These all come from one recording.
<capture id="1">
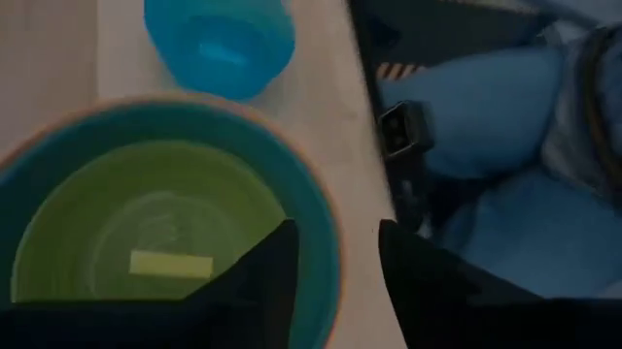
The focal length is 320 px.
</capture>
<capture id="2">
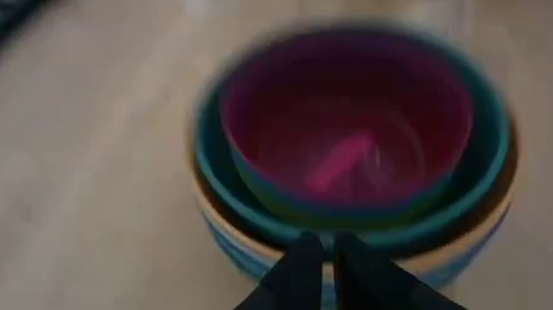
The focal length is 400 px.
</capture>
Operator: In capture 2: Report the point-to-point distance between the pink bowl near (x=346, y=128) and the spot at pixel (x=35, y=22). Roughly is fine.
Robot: roughly 41 cm
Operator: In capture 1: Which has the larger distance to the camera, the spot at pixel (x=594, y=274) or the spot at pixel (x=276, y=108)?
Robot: the spot at pixel (x=594, y=274)
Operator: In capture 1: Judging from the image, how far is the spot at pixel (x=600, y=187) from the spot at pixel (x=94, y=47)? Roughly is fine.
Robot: roughly 66 cm
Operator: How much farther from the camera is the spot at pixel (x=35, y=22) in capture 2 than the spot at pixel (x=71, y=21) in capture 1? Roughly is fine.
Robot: 22 cm
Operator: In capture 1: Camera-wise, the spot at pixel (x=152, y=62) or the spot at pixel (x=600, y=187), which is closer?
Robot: the spot at pixel (x=152, y=62)
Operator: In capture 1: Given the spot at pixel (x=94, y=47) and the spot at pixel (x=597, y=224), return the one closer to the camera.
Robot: the spot at pixel (x=94, y=47)
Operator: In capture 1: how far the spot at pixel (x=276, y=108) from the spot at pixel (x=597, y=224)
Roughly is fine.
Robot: roughly 51 cm
